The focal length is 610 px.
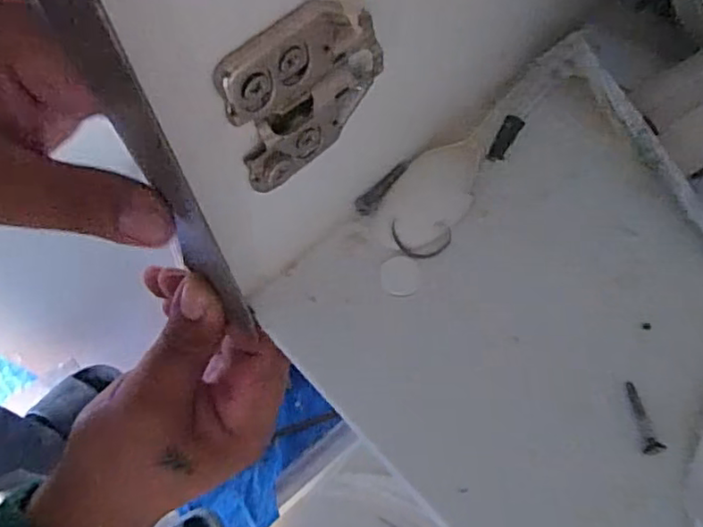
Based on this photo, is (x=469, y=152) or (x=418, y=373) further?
(x=469, y=152)

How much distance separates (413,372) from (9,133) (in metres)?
0.157

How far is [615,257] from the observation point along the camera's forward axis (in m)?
0.233

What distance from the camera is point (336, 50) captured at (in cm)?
16.3

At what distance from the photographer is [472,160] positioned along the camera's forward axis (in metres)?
0.251

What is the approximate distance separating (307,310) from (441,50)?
0.123 meters

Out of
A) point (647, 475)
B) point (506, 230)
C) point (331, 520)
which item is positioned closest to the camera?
point (647, 475)

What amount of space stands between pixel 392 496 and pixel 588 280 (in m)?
0.620

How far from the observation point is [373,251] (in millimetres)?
239

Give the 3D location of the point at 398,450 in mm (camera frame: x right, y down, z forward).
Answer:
(16, 64, 208)

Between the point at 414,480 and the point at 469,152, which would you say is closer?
the point at 414,480

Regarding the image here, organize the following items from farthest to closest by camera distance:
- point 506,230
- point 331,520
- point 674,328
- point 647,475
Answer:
point 331,520, point 506,230, point 674,328, point 647,475

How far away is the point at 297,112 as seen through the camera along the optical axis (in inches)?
6.87

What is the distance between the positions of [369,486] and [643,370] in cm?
62.9

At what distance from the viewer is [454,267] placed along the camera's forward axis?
0.770 ft

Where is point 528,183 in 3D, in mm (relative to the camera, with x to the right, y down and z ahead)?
(73, -33, 248)

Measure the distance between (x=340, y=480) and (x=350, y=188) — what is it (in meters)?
0.629

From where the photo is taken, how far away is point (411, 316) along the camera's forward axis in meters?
0.228

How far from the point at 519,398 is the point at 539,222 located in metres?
0.072

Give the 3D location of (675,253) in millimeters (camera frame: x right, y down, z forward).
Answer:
(124, -4, 231)

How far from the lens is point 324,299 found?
0.758 ft

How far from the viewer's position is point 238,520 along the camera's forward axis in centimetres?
109.5

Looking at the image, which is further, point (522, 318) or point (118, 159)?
point (522, 318)
